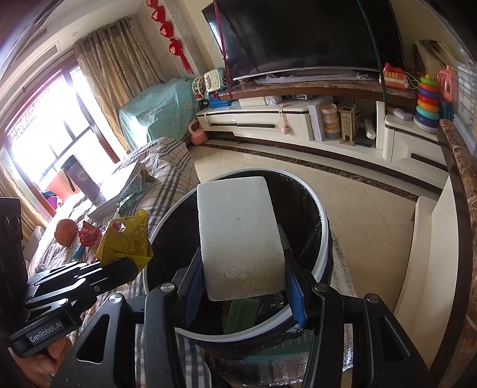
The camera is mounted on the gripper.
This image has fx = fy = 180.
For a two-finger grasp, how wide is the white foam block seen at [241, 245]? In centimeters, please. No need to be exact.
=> about 5 cm
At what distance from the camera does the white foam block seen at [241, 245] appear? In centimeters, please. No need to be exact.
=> about 10 cm
